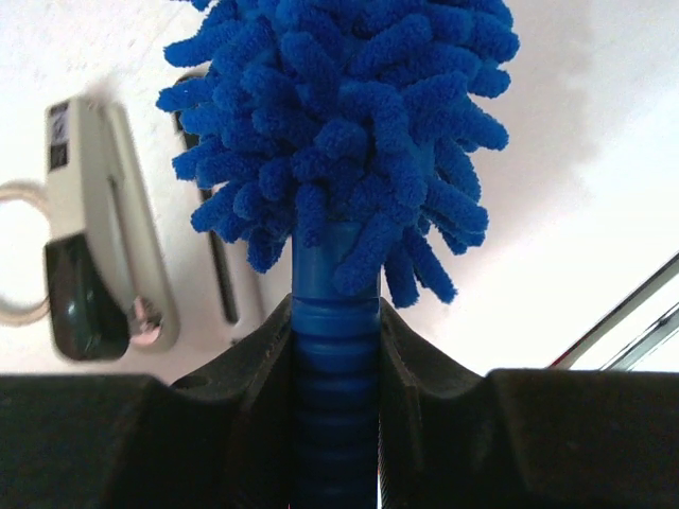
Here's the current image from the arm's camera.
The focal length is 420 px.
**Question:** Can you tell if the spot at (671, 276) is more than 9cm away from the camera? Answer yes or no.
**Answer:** yes

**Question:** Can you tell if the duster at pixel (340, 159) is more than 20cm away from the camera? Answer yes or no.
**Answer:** no

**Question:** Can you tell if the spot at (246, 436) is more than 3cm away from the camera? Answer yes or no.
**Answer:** yes

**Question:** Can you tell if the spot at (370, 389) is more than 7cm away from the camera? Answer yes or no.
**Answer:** yes

